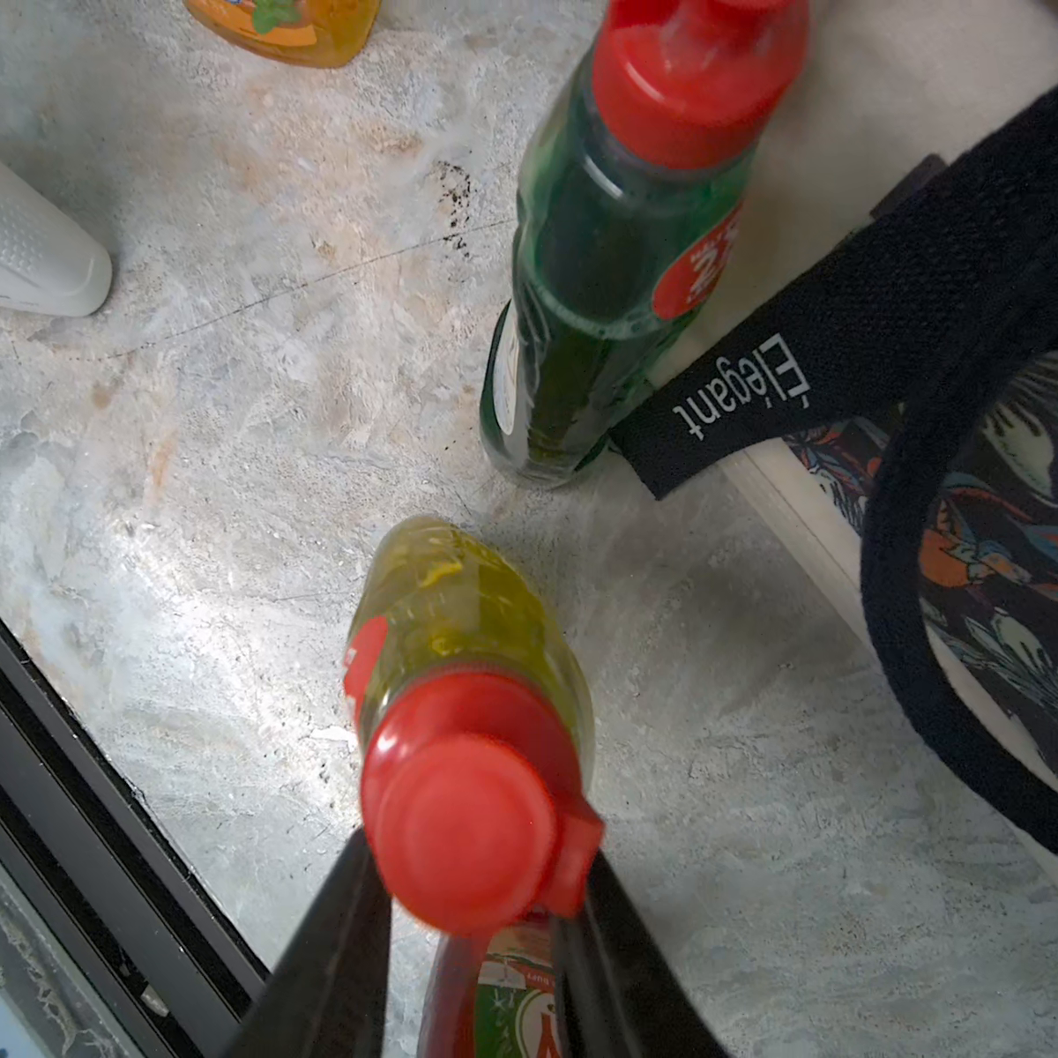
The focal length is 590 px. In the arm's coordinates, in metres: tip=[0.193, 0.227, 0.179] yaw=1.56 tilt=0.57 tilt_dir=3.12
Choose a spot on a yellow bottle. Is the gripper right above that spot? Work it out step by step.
Yellow bottle: pixel (275, 34)
Going straight down, the gripper lands at: (462, 862)
Offset right in the picture ≈ -0.086 m
Offset up in the picture ≈ 0.276 m
Picture right, in the arm's axes = (cos(yaw), sin(yaw)) = (cos(1.56), sin(1.56)) = (0.011, 1.000)
Picture up, in the arm's axes = (-sin(yaw), cos(yaw)) = (-1.000, 0.011)
Move = offset right × picture right + offset up × picture up = -0.086 × (0.011, 1.000) + 0.276 × (-1.000, 0.011) = (-0.277, -0.083) m
New position = tip + move = (0.193, 0.227) + (-0.277, -0.083) = (-0.084, 0.144) m
Distance to move = √((-0.277)² + (-0.083)²) = 0.289 m
Lined up (within 0.02 m)? 0.289 ≥ 0.02, so no
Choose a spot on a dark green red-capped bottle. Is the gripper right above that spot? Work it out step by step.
Dark green red-capped bottle: pixel (633, 174)
Going straight down, the gripper lands at: (462, 862)
Offset right in the picture ≈ 0.028 m
Offset up in the picture ≈ 0.104 m
Picture right, in the arm's axes = (cos(yaw), sin(yaw)) = (cos(1.56), sin(1.56)) = (0.011, 1.000)
Picture up, in the arm's axes = (-sin(yaw), cos(yaw)) = (-1.000, 0.011)
Move = offset right × picture right + offset up × picture up = 0.028 × (0.011, 1.000) + 0.104 × (-1.000, 0.011) = (-0.104, 0.029) m
New position = tip + move = (0.193, 0.227) + (-0.104, 0.029) = (0.089, 0.256) m
Distance to move = √((-0.104)² + 0.029²) = 0.108 m
Lined up (within 0.02 m)? 0.108 ≥ 0.02, so no
